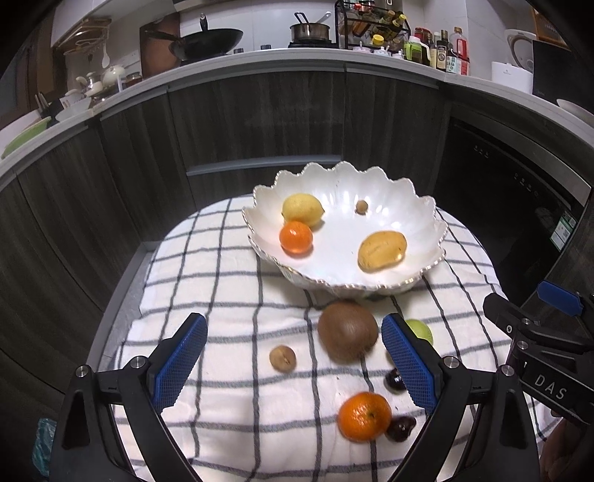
At what distance from the camera does the point at (453,86) appear, in centimetres?
Roughly 48.9 cm.
Please determine how far apart the point at (158,277) and the point at (283,252) are. Measure in centimetres.
Roughly 19.8 cm.
So how far away from us is the point at (377,119) in this picture, in centimetres?
Roughly 65.3 cm.
